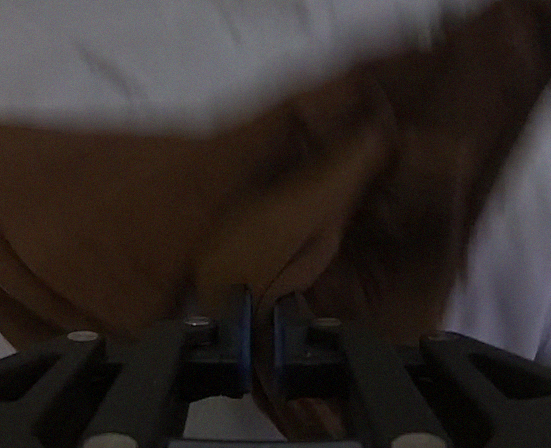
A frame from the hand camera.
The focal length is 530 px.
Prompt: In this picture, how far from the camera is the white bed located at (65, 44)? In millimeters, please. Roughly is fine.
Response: 719mm

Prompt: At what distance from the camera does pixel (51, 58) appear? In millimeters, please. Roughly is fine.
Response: 673mm

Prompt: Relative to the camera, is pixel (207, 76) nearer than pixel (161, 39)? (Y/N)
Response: Y

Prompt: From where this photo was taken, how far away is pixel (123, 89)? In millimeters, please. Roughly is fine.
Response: 579mm

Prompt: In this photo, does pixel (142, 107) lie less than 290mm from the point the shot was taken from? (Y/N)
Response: N

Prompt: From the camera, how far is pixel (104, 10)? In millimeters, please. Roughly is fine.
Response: 874mm

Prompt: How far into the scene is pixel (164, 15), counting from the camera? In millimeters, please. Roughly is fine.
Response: 825mm

